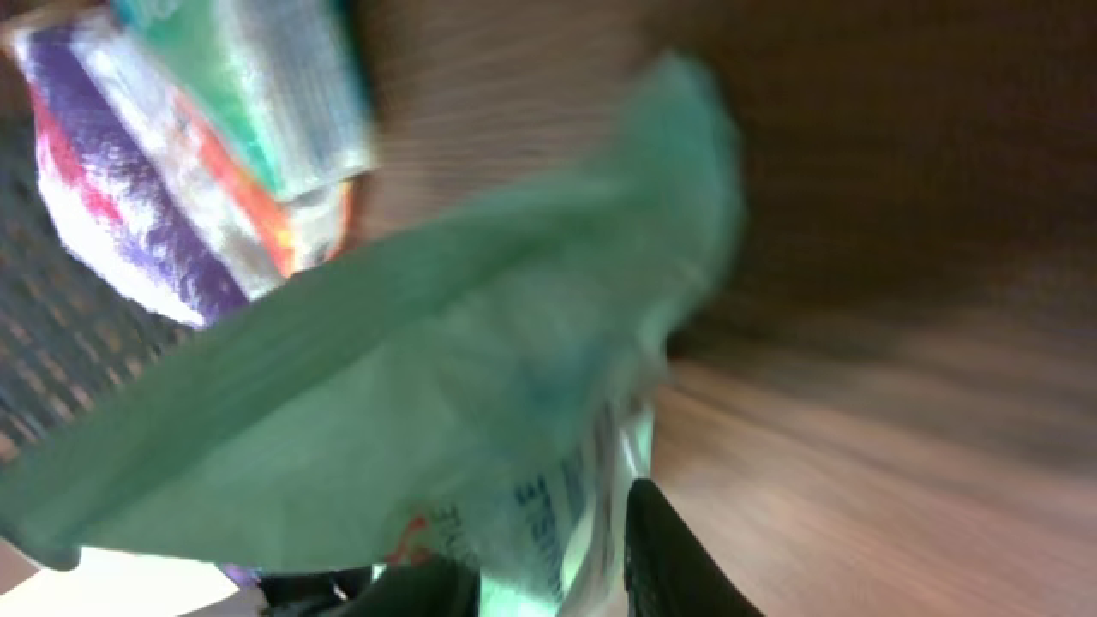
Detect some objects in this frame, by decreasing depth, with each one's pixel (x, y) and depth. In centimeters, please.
1. black mesh basket: [67, 340]; 50.4 cm
2. green snack packet: [280, 81]; 10.7 cm

